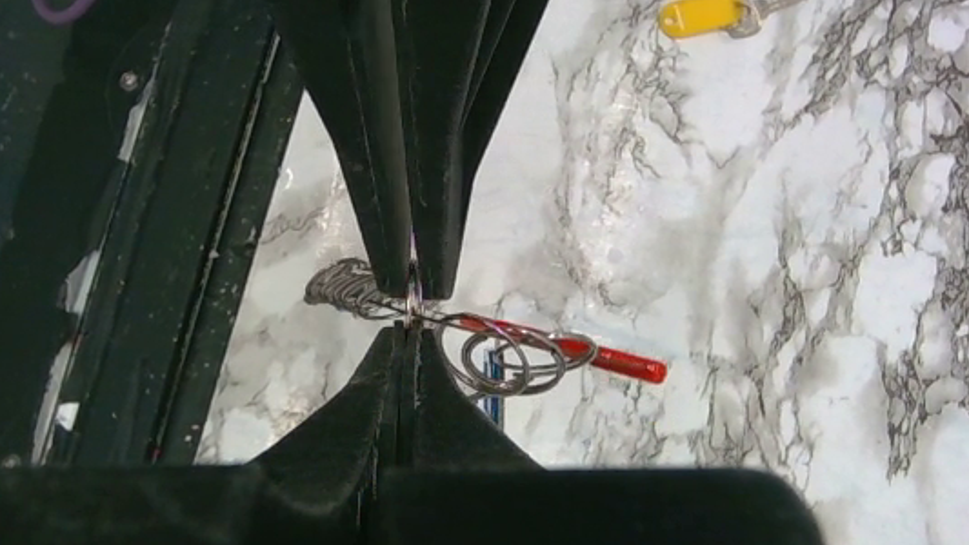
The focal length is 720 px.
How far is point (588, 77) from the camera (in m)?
0.422
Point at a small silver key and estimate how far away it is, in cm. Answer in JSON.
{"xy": [759, 9], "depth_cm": 41.9}
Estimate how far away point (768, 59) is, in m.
0.415
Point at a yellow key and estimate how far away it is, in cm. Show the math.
Location: (708, 11)
Edges: (658, 23), (744, 4)
Apparent size = √((744 - 658)² + (23 - 4)²) = 88 px
True size ≈ 5.1 cm
Depth = focal length × true size / apparent size = 720 × 5.1 / 88 = 41.7 cm
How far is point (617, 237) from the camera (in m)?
0.409
